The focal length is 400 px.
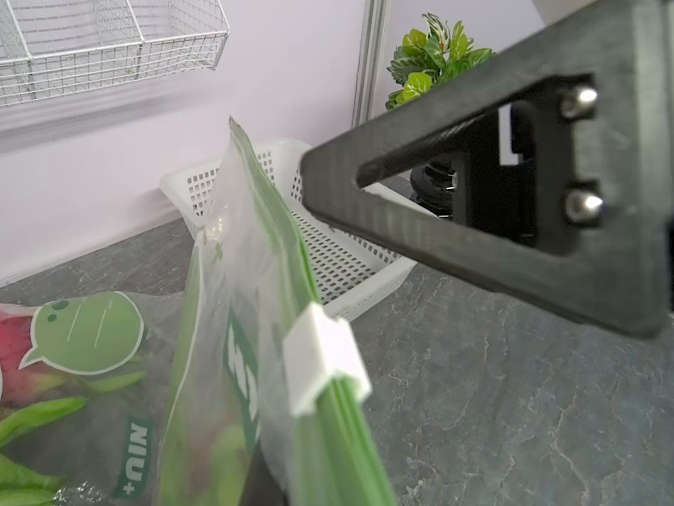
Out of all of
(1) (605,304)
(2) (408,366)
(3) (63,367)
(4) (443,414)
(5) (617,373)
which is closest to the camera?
(1) (605,304)

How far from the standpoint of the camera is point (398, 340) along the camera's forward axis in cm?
52.8

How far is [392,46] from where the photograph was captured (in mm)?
833

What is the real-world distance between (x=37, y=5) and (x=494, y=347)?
69.2 cm

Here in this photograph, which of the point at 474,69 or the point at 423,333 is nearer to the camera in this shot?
the point at 474,69

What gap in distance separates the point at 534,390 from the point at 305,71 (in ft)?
2.06

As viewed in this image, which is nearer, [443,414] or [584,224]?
[584,224]

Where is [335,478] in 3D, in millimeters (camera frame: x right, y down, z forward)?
(-1, 32, 65)

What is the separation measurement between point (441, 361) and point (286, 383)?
46.4 cm

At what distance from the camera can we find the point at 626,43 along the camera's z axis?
83mm

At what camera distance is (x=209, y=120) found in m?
0.67

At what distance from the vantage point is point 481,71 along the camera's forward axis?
0.296 feet

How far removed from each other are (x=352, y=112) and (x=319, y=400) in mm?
936

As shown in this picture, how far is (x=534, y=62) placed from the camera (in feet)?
0.29

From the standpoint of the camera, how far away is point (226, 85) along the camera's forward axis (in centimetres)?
66.3

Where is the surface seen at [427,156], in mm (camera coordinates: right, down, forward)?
(25, -26, 116)

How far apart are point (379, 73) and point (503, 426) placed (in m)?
0.69

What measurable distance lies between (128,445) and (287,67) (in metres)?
0.64

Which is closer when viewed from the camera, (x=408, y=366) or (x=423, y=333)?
(x=408, y=366)

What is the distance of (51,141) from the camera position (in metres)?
0.50

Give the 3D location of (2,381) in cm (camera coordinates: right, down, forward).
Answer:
(-29.3, 10.6, 31.8)

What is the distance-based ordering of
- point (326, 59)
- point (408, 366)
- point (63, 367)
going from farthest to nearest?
1. point (326, 59)
2. point (408, 366)
3. point (63, 367)

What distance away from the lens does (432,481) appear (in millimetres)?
409
